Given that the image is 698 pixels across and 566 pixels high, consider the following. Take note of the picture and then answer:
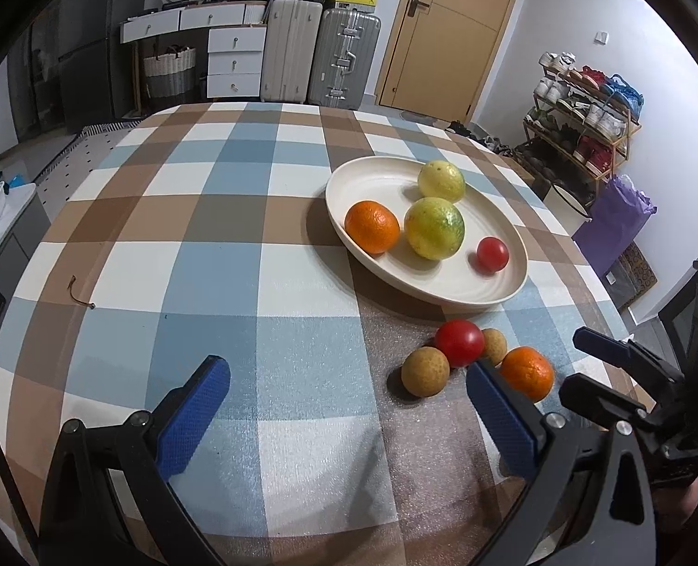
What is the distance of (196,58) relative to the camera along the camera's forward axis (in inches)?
46.96

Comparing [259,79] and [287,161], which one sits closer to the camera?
[287,161]

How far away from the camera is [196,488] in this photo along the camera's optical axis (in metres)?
0.098

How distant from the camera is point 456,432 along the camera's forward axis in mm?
146

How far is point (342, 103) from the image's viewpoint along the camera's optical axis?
1.538 metres

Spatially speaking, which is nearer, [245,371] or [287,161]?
[245,371]

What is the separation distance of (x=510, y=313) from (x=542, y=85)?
1.743 meters

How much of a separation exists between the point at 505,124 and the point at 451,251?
7.855 feet

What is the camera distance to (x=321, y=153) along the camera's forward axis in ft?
1.048

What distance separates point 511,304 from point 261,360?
0.210 meters

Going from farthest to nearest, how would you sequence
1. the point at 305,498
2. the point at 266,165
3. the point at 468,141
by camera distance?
the point at 468,141 > the point at 266,165 > the point at 305,498

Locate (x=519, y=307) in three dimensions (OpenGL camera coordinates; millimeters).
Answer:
(155, -23, -225)

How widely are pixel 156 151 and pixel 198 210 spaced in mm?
158

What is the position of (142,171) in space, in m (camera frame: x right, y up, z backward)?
(-0.231, 0.122, -0.237)

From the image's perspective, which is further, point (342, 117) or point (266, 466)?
point (342, 117)

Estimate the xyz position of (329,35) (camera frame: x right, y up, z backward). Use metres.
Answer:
(-0.112, 1.418, -1.163)

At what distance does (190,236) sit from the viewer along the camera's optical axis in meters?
0.196

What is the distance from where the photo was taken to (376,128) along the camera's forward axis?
424 millimetres

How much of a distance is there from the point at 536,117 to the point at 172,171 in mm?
1867

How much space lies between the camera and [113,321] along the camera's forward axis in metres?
0.138

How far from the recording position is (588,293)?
0.901 ft

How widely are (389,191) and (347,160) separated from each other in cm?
7.9

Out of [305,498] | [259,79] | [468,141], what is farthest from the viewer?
[259,79]
